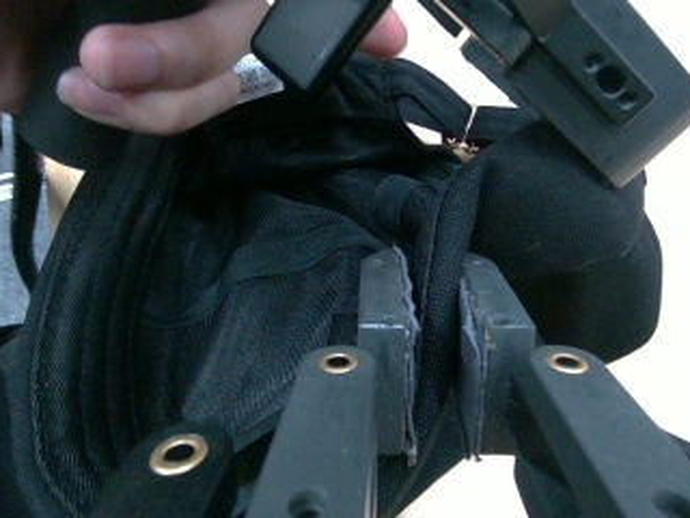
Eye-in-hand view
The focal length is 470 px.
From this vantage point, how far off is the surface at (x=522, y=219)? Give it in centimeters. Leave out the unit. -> 10.0
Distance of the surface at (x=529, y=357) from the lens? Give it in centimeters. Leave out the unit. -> 6.7
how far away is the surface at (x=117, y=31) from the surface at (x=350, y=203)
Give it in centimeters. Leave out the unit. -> 10.0
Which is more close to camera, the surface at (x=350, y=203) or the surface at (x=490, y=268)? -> surface at (x=490, y=268)
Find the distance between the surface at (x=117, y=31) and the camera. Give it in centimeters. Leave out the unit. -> 10.7
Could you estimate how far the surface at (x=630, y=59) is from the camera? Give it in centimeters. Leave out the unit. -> 7.7
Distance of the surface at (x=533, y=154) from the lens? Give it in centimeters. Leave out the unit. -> 9.6
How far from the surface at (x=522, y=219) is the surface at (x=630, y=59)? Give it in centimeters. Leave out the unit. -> 3.6
